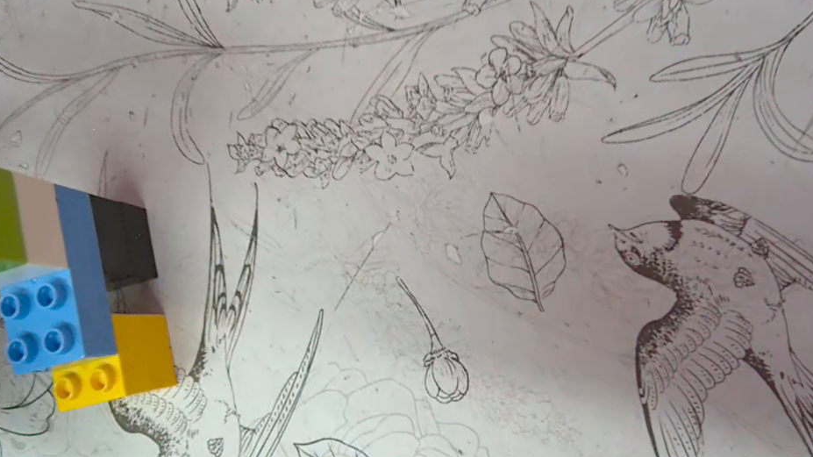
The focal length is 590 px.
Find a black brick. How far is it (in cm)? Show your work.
Position in the image: (124, 242)
Edges: (117, 201), (132, 285)
Size in pixels = sqrt((132 - 117)**2 + (285 - 201)**2) = 85 px
Actual size ~ 3.6 cm
Depth = focal length * actual size / size in pixels = 590 * 3.6 / 85 = 25.0 cm
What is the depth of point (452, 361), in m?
0.255
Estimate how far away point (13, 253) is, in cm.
20.1
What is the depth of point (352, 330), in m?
0.263
